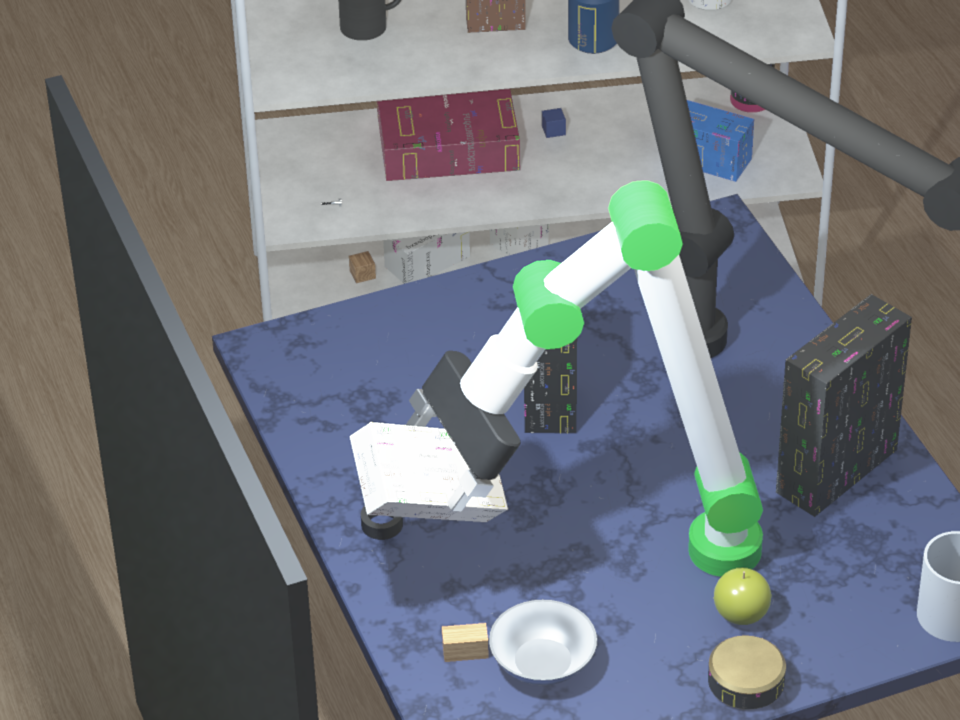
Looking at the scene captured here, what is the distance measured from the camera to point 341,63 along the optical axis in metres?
4.25

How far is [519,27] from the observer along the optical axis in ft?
14.10

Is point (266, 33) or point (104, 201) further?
point (266, 33)

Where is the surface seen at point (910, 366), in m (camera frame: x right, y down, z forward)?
(0.676, 0.010, 4.538)

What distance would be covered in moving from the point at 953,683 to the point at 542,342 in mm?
1246

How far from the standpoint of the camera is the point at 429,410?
320.3 centimetres

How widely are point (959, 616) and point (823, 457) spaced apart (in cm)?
25.0

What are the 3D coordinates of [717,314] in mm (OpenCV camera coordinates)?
(297, -57, 3612)

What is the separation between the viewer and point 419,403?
3.20 m

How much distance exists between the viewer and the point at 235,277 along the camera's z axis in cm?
472.4

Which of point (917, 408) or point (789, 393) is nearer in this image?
point (789, 393)

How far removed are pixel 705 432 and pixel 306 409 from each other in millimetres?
587

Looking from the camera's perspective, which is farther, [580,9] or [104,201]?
[580,9]

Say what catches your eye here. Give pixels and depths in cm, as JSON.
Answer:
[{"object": "block", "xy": [465, 642], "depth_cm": 322.0}]

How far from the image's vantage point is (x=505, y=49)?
14.001ft

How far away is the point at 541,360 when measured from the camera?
342.8 centimetres

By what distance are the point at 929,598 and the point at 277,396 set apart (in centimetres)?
85.4

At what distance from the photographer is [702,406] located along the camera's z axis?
3158 mm
